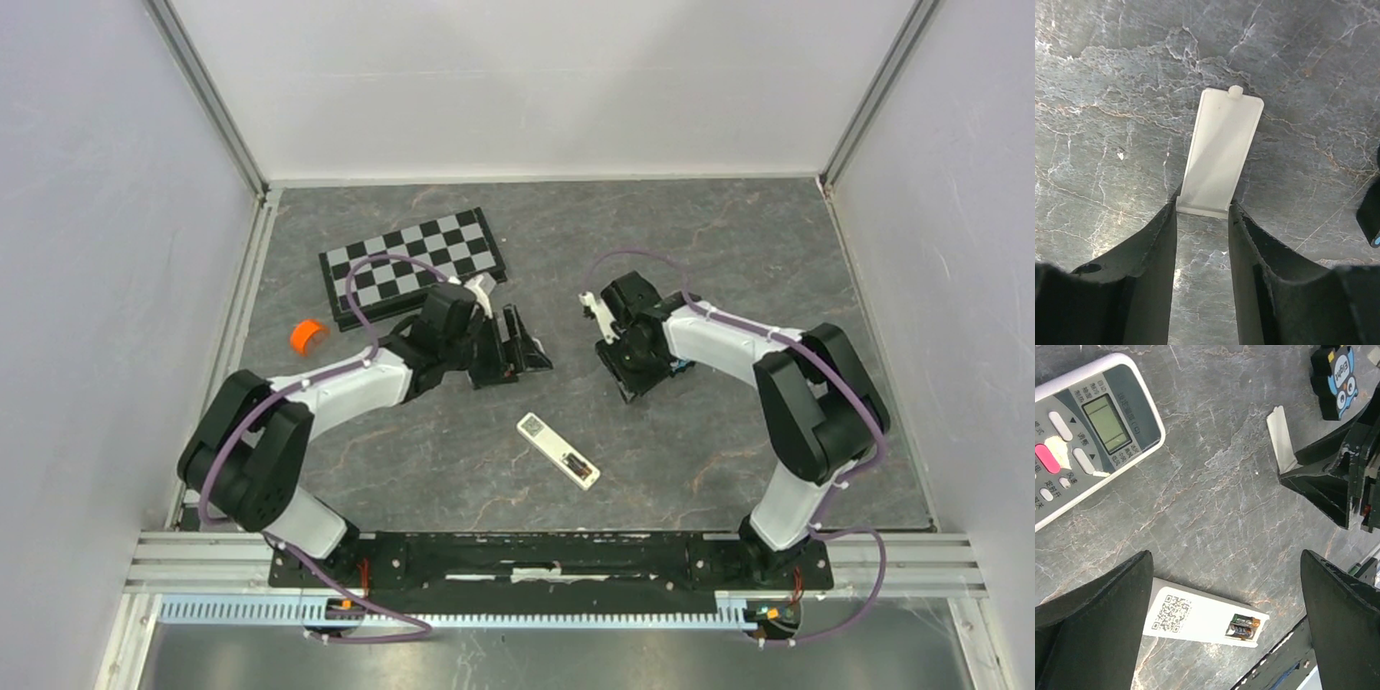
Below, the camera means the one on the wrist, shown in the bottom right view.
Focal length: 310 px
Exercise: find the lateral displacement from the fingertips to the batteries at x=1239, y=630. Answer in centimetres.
Seen from the wrist camera, the batteries at x=1239, y=630 is offset from the fingertips by 1.1 cm right.
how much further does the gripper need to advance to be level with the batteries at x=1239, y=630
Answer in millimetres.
Counting only the direction the gripper points, the batteries at x=1239, y=630 is ahead of the jaw tips by 20 mm.
